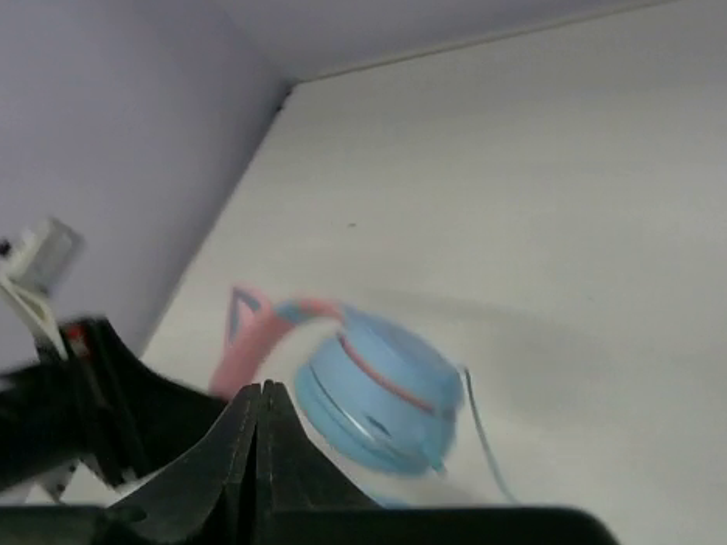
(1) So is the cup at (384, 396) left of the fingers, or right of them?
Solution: Right.
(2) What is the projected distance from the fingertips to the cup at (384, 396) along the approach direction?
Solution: Approximately 66 mm.
